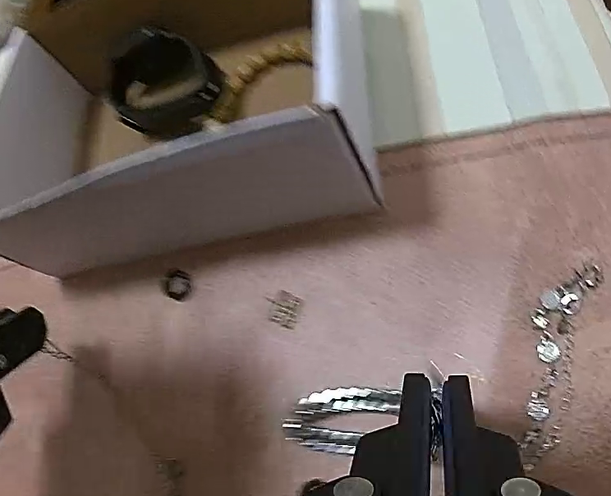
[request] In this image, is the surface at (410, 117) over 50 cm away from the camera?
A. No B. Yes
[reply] A. No
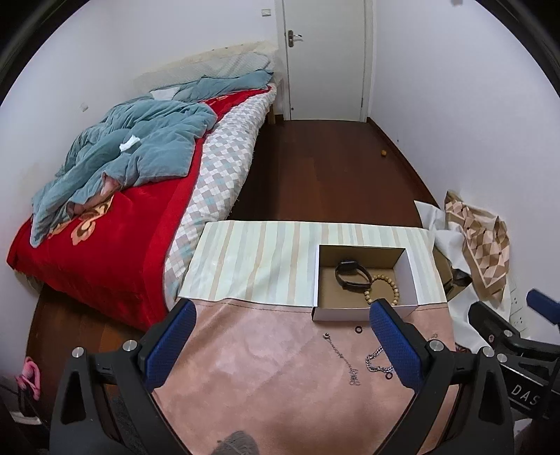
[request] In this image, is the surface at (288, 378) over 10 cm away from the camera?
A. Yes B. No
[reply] A. Yes
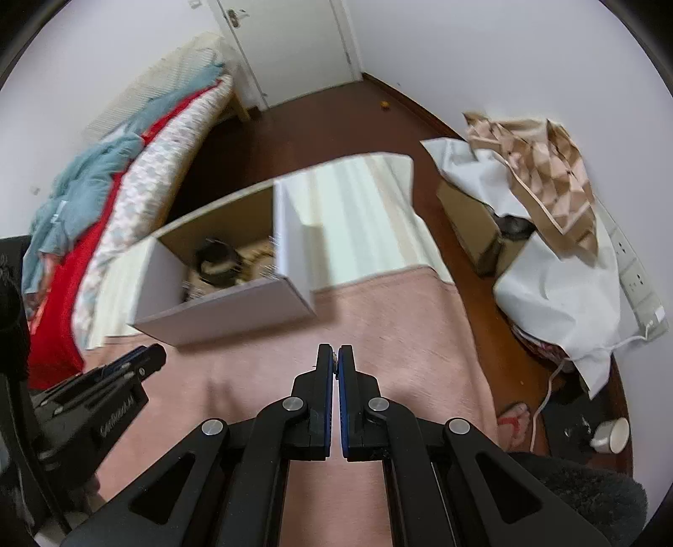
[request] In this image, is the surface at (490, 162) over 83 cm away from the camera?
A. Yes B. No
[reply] B. No
